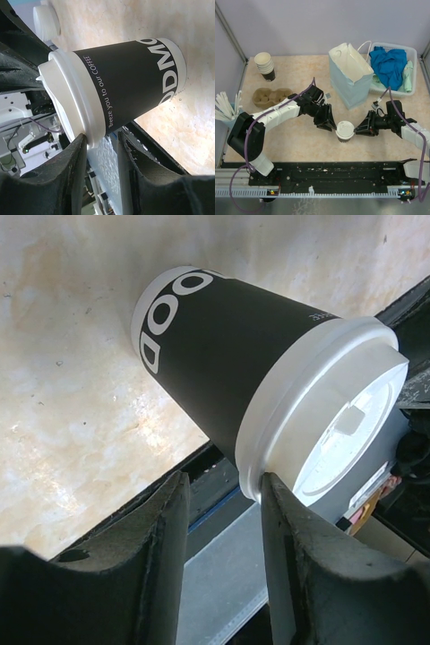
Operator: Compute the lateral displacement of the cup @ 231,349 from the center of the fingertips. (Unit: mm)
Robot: 3 millimeters to the right
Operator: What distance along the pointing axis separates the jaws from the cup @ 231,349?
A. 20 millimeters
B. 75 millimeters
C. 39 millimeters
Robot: C.
